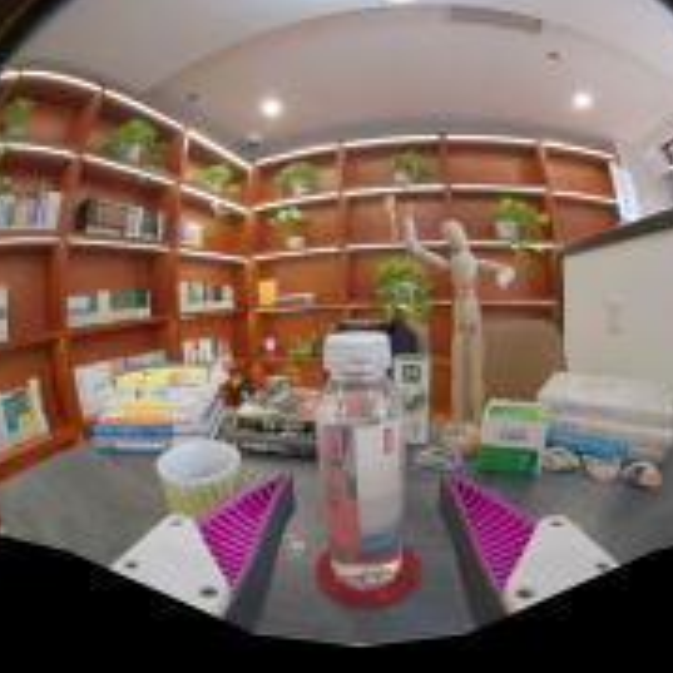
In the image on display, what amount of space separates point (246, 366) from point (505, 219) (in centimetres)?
225.8

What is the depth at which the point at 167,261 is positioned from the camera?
5.911ft

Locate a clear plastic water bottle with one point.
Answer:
(362, 456)

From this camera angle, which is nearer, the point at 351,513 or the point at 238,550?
the point at 238,550

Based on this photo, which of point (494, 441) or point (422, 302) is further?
point (422, 302)

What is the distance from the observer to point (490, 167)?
6.709 ft

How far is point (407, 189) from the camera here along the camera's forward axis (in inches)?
85.73

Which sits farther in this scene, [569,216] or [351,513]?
[569,216]

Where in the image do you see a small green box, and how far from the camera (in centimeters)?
(513, 430), 28.6 centimeters

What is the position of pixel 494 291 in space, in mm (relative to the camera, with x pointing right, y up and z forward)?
(1108, 329, 2122)

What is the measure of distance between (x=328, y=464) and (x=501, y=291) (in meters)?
2.31

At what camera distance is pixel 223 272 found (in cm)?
247.1

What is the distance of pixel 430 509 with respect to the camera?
26.0cm

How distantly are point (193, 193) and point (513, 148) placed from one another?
7.786ft

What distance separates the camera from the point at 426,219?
7.328 ft

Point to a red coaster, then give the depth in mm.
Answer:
(362, 595), 162 mm

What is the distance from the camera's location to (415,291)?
2244 millimetres

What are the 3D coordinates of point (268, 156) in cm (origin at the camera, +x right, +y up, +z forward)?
(-60.1, 153.3, 245.3)

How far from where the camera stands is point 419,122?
2.07 meters

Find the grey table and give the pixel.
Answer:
(92, 501)

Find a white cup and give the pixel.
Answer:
(197, 471)

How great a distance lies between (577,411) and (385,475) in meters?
0.31
